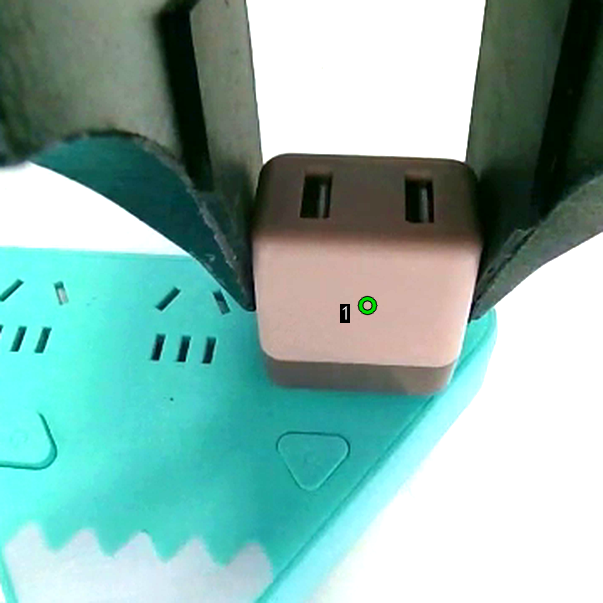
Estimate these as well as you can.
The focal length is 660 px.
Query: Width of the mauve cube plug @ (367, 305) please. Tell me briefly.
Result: Roughly 38 mm.
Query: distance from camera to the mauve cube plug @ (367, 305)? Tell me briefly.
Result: Approximately 118 mm.
